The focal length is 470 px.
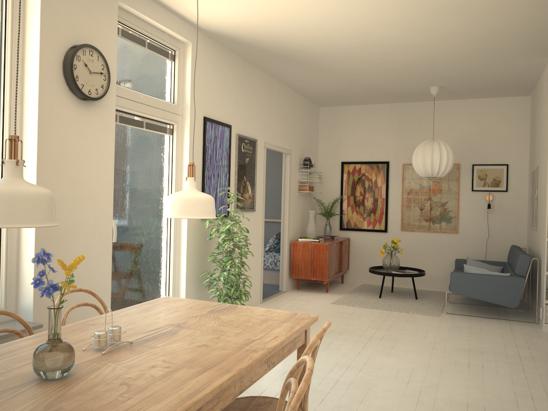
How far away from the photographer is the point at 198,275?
4.61m

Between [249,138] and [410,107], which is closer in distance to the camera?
[249,138]

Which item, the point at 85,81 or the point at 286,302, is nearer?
the point at 85,81

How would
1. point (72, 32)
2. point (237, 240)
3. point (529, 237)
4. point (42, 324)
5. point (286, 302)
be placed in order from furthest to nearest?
point (529, 237), point (286, 302), point (237, 240), point (72, 32), point (42, 324)

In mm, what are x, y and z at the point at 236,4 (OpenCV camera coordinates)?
(-308, -1614, 3869)

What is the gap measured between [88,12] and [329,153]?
5234mm

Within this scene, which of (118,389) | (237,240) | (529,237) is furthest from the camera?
(529,237)

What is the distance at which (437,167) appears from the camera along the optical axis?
6.20 metres

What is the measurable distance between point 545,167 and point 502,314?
182 cm

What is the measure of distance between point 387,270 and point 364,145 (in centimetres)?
218

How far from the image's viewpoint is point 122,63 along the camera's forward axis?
3.73 m

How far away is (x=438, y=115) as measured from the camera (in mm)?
7281

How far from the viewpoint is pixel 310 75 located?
6020 mm

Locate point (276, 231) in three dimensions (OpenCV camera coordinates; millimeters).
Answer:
(52, 525, 8311)

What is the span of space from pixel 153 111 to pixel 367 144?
447 cm

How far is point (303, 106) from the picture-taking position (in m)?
7.28

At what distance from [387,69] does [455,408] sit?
3905mm

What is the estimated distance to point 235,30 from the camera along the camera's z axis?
14.7 feet

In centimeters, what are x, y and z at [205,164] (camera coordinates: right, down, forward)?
(-67, -37, 463)

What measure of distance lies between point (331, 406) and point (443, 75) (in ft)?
14.3

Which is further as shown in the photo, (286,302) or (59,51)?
(286,302)

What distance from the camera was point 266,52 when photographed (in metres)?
5.13

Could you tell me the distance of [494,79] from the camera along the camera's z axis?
19.6ft
